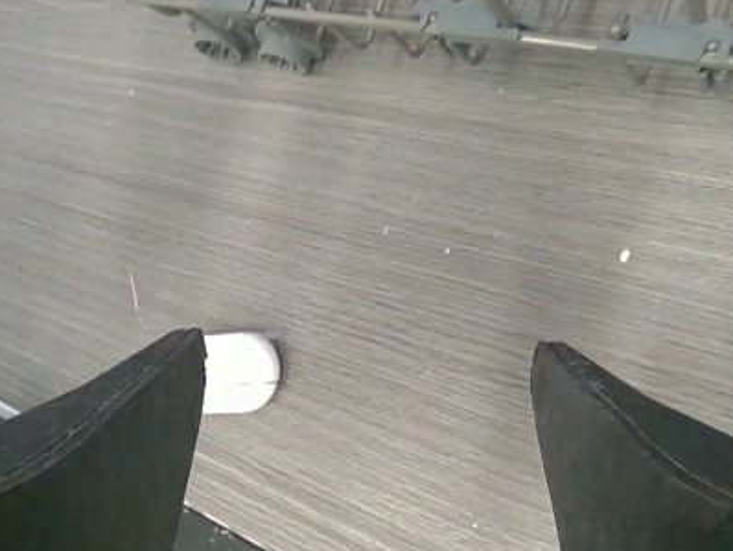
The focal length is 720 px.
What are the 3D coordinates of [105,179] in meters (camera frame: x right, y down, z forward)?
(-0.162, -0.060, 0.451)

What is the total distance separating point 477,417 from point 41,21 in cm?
40.3

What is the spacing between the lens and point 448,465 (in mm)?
327

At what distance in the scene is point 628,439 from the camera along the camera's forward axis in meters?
0.094

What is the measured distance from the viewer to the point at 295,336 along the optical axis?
0.373 metres

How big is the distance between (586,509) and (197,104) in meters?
0.362

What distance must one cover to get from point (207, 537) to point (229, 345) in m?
0.107

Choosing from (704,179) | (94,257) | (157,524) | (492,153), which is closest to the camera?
(157,524)

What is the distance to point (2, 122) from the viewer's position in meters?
0.505

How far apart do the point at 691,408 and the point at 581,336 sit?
0.052 m

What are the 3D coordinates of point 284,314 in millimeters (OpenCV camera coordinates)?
(-43, 20, 377)

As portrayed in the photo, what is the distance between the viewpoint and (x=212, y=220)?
0.407 meters

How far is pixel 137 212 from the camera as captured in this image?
43.5 cm

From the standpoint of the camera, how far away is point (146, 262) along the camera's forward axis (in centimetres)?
42.7

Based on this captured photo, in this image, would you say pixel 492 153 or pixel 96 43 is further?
pixel 96 43

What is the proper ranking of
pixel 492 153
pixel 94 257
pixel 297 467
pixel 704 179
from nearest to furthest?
pixel 704 179, pixel 492 153, pixel 297 467, pixel 94 257

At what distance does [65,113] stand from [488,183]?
29.9 cm

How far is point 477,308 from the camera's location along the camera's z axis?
32.8cm

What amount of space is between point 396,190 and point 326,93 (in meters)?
0.070

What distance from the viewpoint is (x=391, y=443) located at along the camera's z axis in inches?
13.46

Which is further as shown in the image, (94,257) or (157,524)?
(94,257)

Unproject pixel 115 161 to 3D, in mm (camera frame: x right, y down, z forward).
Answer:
(-156, -71, 448)

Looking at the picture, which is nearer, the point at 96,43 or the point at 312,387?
the point at 312,387
